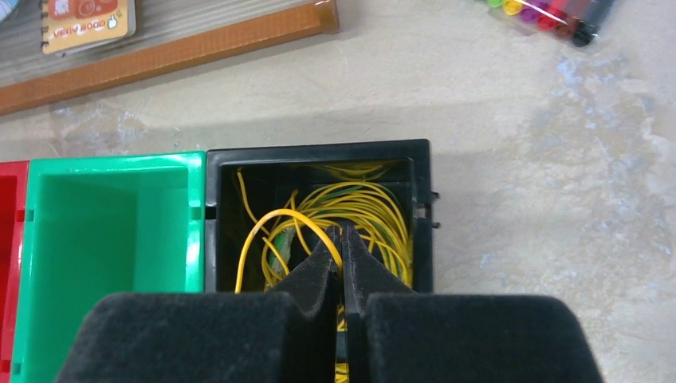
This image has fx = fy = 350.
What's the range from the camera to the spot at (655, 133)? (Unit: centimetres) 22.0cm
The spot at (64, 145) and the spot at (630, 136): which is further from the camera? the spot at (64, 145)
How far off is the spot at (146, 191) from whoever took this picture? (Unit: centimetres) 27.7cm
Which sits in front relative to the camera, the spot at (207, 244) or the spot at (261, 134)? the spot at (207, 244)
